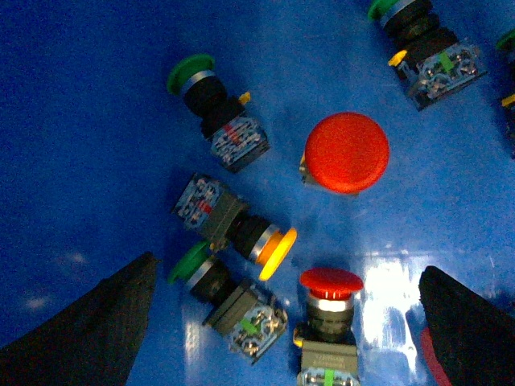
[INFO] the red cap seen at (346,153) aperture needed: 0.04 m
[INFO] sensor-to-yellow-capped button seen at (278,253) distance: 0.19 m
